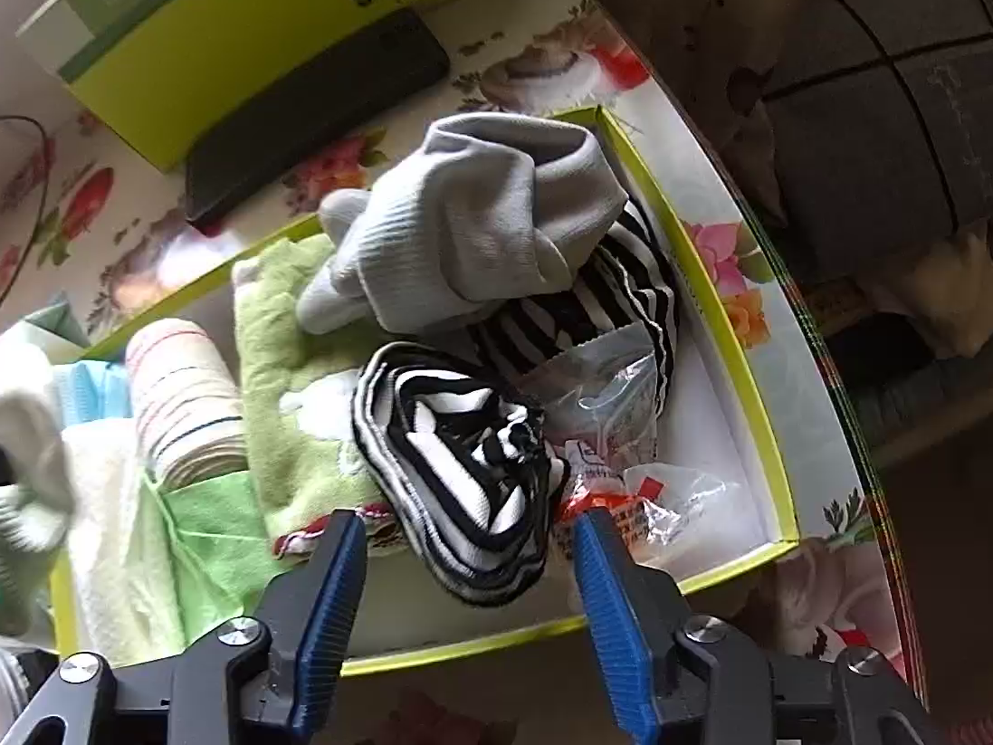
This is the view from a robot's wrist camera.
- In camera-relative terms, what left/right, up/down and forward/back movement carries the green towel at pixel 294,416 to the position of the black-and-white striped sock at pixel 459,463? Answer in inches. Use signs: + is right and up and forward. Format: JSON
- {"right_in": 2.0, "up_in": -0.3, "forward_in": -1.5}
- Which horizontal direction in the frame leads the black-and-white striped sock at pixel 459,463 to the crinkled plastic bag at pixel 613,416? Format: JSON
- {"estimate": "right"}
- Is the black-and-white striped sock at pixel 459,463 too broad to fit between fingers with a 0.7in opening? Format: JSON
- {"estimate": true}
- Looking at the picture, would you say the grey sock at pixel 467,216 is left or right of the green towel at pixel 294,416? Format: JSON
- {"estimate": "right"}
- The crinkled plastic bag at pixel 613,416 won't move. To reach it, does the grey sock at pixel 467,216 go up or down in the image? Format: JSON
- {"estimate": "down"}
